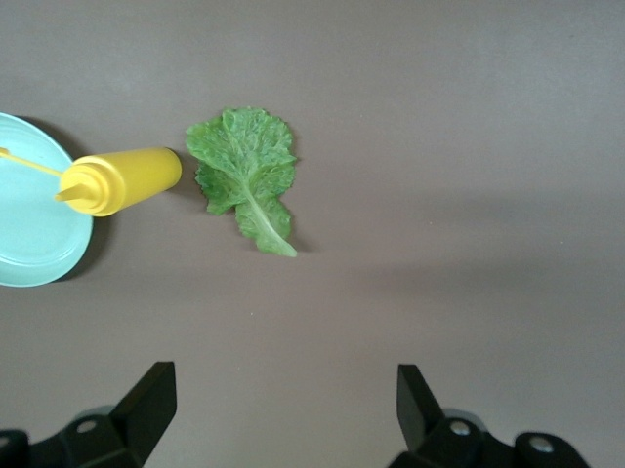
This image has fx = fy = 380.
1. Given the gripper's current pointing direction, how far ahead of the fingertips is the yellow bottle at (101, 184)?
roughly 13.1 cm
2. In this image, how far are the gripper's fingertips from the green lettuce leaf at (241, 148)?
roughly 29.6 cm
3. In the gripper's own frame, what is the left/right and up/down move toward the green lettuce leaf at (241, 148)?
6.6 cm to the left, then 12.4 cm up
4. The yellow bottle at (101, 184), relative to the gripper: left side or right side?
left
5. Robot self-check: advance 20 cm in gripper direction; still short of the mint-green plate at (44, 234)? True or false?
true
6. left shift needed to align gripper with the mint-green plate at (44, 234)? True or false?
true
